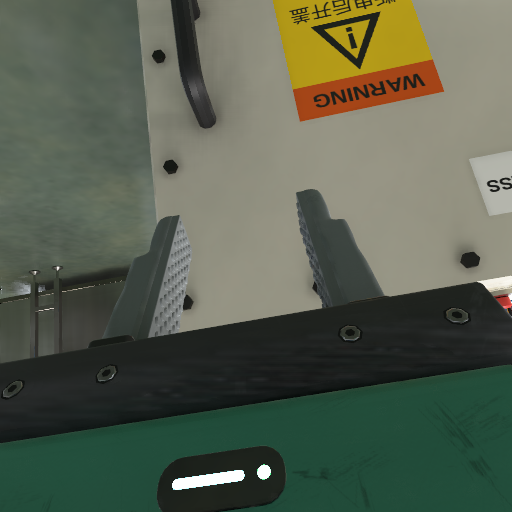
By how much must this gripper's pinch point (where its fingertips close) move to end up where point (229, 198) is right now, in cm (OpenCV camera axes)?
(-1.2, -2.4, 8.2)

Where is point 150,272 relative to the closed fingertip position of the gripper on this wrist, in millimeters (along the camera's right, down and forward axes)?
(-30, 21, -39)

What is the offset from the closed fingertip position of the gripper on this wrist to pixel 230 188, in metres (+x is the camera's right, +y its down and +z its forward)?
(-0.011, -0.031, 0.084)

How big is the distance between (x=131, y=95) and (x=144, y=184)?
1.793 feet

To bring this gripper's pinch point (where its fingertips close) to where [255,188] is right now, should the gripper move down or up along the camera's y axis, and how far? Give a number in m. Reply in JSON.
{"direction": "up", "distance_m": 0.031}

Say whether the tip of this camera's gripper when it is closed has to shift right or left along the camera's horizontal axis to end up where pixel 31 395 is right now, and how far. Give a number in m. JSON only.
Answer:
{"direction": "left", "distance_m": 0.040}

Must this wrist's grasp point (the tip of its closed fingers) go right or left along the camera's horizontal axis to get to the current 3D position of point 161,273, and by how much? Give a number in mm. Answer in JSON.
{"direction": "left", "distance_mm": 26}

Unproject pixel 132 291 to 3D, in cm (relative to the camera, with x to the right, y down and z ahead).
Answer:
(-4.0, 1.2, 11.9)

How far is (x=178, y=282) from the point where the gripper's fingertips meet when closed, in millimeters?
43

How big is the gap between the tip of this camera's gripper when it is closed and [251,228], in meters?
0.075

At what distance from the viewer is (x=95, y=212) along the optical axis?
69.44 inches

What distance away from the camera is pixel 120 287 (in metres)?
2.560

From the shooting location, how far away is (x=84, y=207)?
1697mm

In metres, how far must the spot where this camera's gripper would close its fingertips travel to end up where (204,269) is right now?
0.080

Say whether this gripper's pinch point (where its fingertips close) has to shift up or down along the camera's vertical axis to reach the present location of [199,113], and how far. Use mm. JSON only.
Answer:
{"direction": "up", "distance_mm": 81}

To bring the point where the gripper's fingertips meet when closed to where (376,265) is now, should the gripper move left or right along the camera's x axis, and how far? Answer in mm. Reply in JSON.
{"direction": "right", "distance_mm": 81}

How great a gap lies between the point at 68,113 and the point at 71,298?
1.810 metres

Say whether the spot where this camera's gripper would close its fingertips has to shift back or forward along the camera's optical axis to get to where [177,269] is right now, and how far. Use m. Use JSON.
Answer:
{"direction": "back", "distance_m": 0.025}

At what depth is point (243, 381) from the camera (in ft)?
0.221

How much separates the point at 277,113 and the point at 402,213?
0.112m
